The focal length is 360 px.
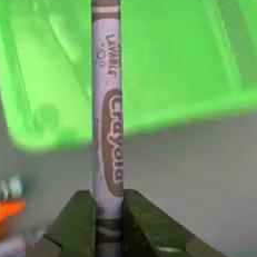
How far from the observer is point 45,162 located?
177 millimetres

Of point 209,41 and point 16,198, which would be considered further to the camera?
point 209,41

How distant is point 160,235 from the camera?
75mm

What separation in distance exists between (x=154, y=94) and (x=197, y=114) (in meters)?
0.054

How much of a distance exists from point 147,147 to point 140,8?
0.081m

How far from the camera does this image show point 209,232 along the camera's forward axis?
0.657ft

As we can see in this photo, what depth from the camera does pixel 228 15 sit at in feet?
0.763

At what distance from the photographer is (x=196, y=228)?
0.650 ft

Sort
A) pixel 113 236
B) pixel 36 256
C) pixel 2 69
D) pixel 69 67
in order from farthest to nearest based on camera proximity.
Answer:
pixel 69 67, pixel 2 69, pixel 113 236, pixel 36 256

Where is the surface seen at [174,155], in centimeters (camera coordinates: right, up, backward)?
(2.4, -1.5, -20.3)

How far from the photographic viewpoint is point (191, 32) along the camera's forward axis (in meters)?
0.222

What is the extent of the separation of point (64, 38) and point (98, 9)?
0.097 metres

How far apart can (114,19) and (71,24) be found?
10.3 cm

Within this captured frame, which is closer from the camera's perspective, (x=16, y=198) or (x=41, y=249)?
(x=41, y=249)

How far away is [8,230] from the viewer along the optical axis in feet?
0.533

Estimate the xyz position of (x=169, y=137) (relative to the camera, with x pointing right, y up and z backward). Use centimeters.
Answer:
(2.2, -0.5, -20.5)

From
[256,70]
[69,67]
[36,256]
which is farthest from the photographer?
[256,70]

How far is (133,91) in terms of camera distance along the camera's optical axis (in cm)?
20.0

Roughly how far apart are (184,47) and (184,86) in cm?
2.4

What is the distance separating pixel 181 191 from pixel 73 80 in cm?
8.3

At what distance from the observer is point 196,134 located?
0.211 meters

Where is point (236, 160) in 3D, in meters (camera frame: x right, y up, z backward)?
(0.061, -0.019, -0.216)

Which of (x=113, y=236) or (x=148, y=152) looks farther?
(x=148, y=152)
